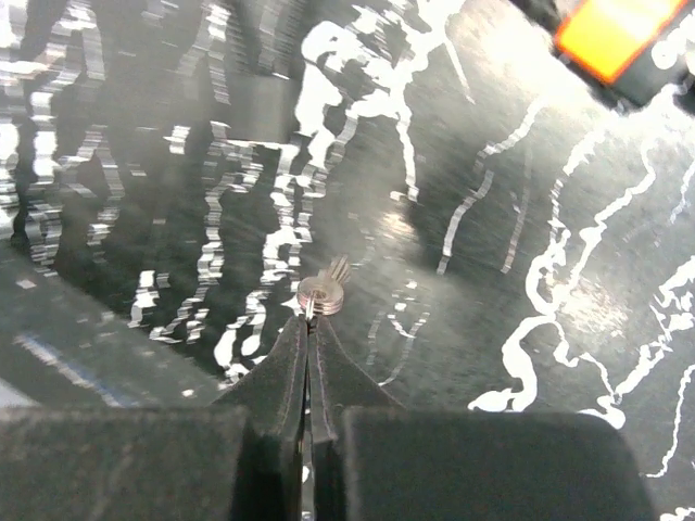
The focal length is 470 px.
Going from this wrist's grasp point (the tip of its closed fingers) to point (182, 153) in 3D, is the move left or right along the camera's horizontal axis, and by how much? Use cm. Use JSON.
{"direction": "left", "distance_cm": 7.5}

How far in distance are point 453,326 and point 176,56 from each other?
20.3cm

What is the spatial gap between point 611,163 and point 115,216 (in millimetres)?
269

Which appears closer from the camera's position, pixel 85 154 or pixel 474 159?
pixel 474 159

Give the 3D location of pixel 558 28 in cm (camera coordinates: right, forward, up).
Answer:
(8.4, 19.4, 9.3)

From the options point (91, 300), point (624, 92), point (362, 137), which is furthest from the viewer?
point (91, 300)

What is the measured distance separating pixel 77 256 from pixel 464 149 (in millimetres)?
254

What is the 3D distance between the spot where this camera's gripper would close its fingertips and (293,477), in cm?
9.7

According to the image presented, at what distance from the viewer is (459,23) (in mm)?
205

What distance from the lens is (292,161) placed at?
24.3cm

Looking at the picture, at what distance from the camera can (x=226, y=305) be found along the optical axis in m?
0.280

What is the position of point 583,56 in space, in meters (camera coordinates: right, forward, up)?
(0.088, 0.181, 0.076)

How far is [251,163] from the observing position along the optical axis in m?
0.250

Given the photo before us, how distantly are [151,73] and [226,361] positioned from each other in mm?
175

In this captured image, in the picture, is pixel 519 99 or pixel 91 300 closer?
pixel 519 99

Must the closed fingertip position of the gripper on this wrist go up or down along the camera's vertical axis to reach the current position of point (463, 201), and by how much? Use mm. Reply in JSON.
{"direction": "up", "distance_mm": 47}

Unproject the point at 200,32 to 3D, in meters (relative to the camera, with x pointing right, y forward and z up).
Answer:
(-0.076, 0.238, 0.118)

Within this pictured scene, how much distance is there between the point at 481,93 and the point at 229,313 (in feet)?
0.593

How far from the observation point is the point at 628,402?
22.9 cm

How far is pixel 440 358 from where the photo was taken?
250 mm

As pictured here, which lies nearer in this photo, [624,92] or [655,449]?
[624,92]

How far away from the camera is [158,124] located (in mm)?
259

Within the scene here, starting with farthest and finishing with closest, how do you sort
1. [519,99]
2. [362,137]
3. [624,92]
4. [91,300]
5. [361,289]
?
[91,300], [361,289], [362,137], [519,99], [624,92]

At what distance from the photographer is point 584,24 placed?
0.581ft

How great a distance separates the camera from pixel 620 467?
0.106 feet

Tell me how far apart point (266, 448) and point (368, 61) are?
20.9 centimetres

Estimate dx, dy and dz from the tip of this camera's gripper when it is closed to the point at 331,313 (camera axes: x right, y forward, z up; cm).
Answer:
(1.0, 9.6, -0.8)
